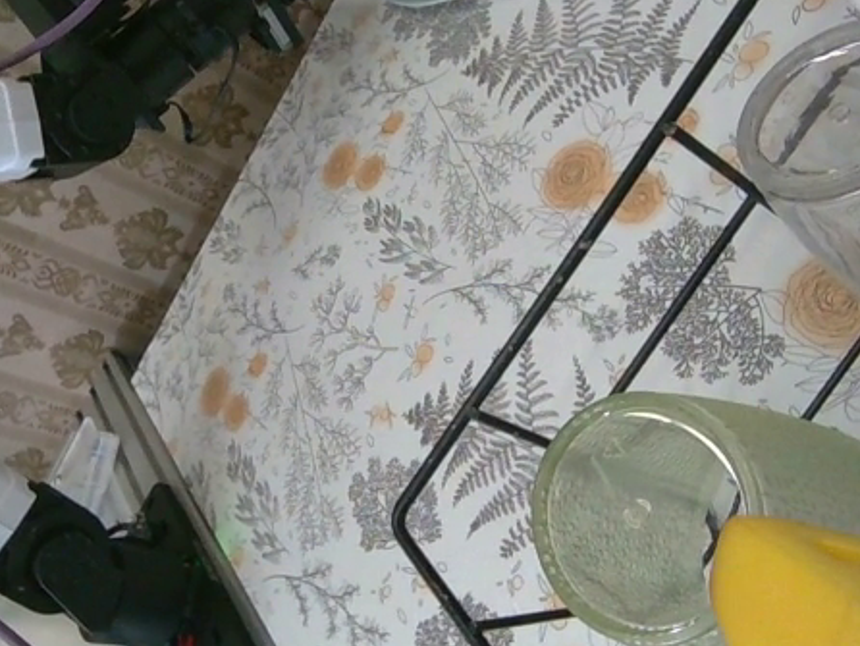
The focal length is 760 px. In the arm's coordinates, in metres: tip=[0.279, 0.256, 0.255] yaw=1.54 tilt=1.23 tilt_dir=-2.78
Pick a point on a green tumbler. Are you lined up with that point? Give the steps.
Green tumbler: at (650, 533)
Where the gripper would land if lowered vertically: (710, 640)
Gap right in the image: about -0.008 m
Gap up in the image: about 0.024 m
Image right, in the arm's axes = (cos(yaw), sin(yaw)) = (cos(1.54), sin(1.54)) = (0.031, 1.000)
Image up, in the arm's axes = (-sin(yaw), cos(yaw)) = (-1.000, 0.031)
Move = gap right * image right + gap up * image up = -0.008 * (0.031, 1.000) + 0.024 * (-1.000, 0.031) = (-0.024, -0.007) m
Target = tip + move = (0.279, 0.256) + (-0.024, -0.007) = (0.255, 0.249) m
Length of the move = sqrt((-0.024)^2 + (-0.007)^2) = 0.025 m
Lined up (within 0.02 m)? 0.025 >= 0.02, so no
